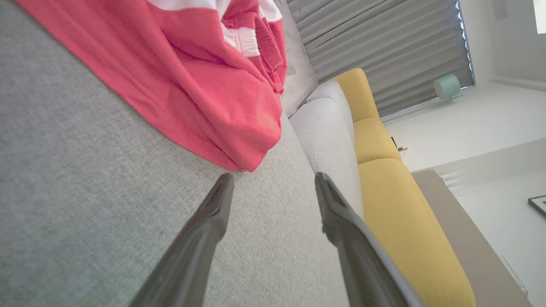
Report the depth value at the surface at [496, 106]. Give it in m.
~2.128m
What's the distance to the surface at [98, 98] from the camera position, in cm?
~11.7cm
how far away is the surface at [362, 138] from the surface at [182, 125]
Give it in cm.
~217.0cm
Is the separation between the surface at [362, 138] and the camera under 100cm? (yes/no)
No
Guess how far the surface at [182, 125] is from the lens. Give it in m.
~0.149m
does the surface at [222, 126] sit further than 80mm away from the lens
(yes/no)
Yes
